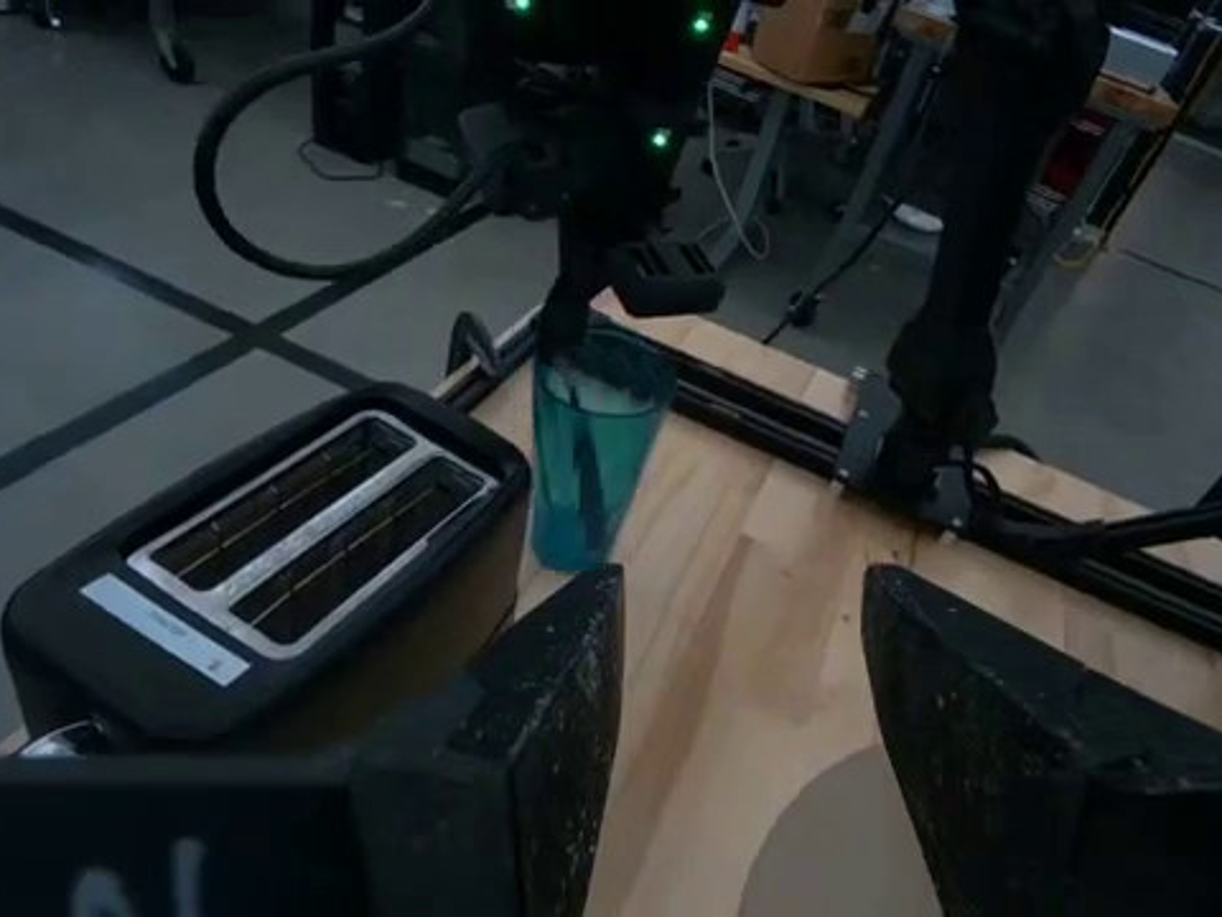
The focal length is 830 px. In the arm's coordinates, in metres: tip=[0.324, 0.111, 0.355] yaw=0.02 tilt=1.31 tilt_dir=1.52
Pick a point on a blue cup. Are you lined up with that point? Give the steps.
Blue cup: pixel (594, 370)
Going straight down, the gripper lands: below the image
Error right in the image ~ -0.022 m
Error up in the image ~ 0.388 m
Image right, in the arm's axes = (cos(yaw), sin(yaw)) = (cos(0.02), sin(0.02)) = (1.000, 0.020)
Image up, in the arm's axes = (-sin(yaw), cos(yaw)) = (-0.020, 1.000)
Move = error right * image right + error up * image up = -0.022 * (1.000, 0.020) + 0.388 * (-0.020, 1.000) = (-0.030, 0.388) m
New position = tip + move = (0.324, 0.111) + (-0.030, 0.388) = (0.294, 0.499) m
Length of the move = sqrt((-0.030)**2 + 0.388**2) = 0.389 m
Lined up (within 0.02 m)? 0.389 >= 0.02, so no
